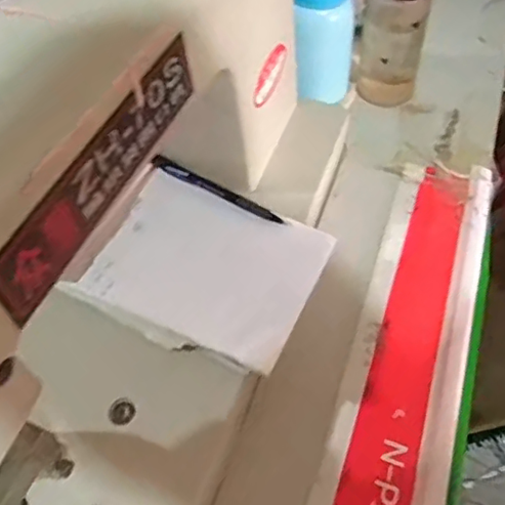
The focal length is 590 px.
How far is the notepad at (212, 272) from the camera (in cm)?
46.5
